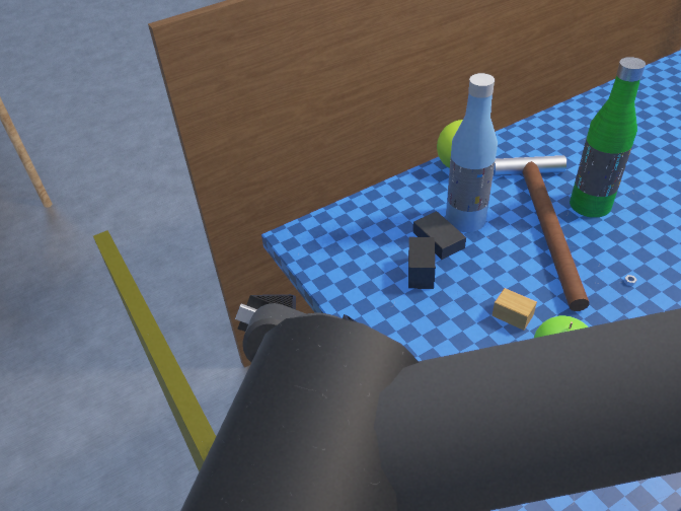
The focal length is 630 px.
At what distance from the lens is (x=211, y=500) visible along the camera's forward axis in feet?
0.760

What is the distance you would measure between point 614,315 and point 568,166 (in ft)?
1.018

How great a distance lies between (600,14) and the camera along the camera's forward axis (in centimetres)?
153.8

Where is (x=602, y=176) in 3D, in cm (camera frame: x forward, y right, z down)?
(88.5, 36.4, -10.9)

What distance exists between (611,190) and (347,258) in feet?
1.269

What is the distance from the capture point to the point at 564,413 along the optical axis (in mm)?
250

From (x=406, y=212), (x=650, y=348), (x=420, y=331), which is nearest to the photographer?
(x=650, y=348)

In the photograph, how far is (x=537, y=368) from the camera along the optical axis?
261 mm

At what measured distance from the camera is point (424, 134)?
145.4 cm

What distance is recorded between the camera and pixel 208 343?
167.6 centimetres

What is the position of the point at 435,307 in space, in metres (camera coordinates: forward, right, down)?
(0.831, 0.124, 0.069)

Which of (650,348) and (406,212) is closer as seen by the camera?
(650,348)

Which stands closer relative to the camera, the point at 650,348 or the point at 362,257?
the point at 650,348

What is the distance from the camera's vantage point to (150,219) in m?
2.047

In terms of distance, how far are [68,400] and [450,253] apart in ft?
3.727

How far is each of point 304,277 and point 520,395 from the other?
0.641 meters

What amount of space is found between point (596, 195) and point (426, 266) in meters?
0.284

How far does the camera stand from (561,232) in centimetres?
88.6

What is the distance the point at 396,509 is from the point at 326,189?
1168 millimetres

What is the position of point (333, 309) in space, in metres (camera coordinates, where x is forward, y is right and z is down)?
(0.838, -0.009, 0.072)

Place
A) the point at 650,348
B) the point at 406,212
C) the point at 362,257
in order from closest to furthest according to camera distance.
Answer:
the point at 650,348 → the point at 362,257 → the point at 406,212

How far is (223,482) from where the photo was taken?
235 millimetres
